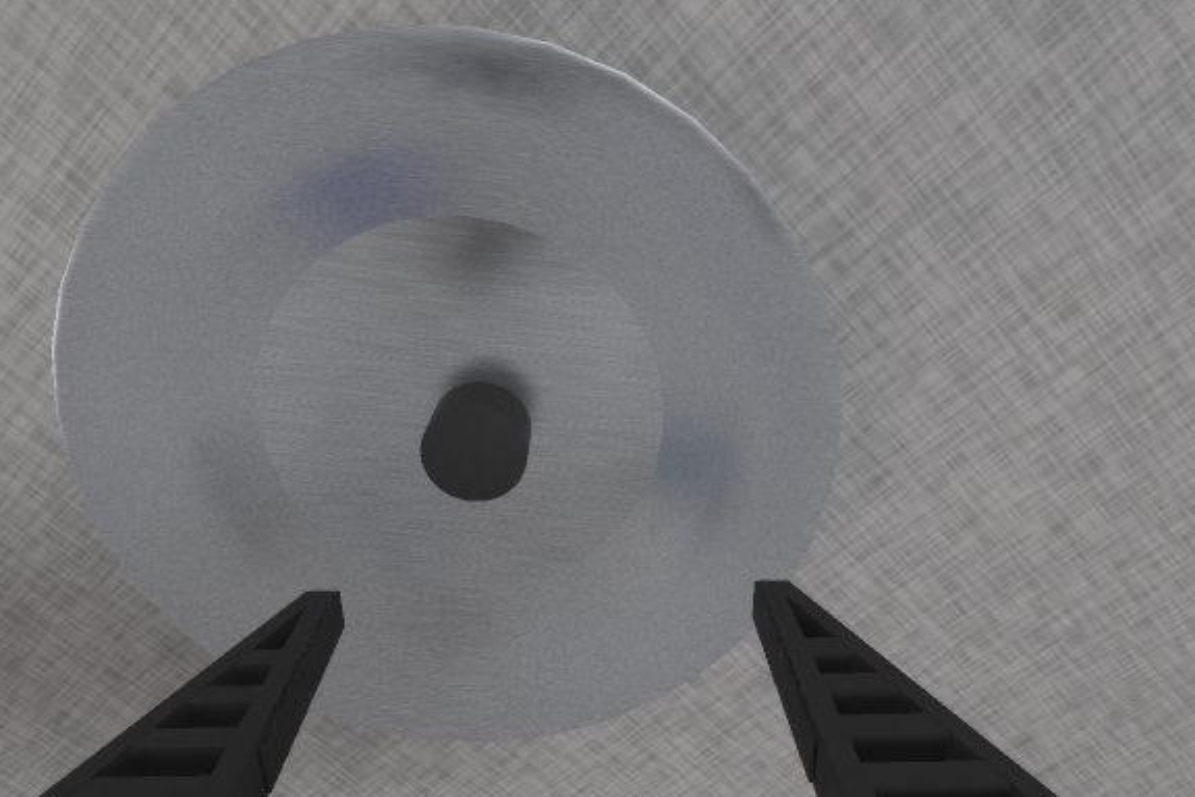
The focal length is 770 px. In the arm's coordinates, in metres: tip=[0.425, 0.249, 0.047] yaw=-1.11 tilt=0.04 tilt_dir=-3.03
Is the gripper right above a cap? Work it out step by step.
Cap: pixel (476, 443)
Spot straight below the gripper: (564, 367)
Gap right in the image ~ -0.023 m
Gap up in the image ~ -0.014 m
Image right, in the arm's axes = (cos(yaw), sin(yaw)) = (cos(-1.11), sin(-1.11)) = (0.445, -0.896)
Image up, in the arm's axes = (-sin(yaw), cos(yaw)) = (0.896, 0.445)
Move = gap right * image right + gap up * image up = -0.023 * (0.445, -0.896) + (-0.014) * (0.896, 0.445) = (-0.023, 0.014) m
New position = tip + move = (0.425, 0.249) + (-0.023, 0.014) = (0.402, 0.263) m
Length of the move = sqrt((-0.023)**2 + 0.014**2) = 0.027 m
Lined up (within 0.02 m)? 0.027 >= 0.02, so no
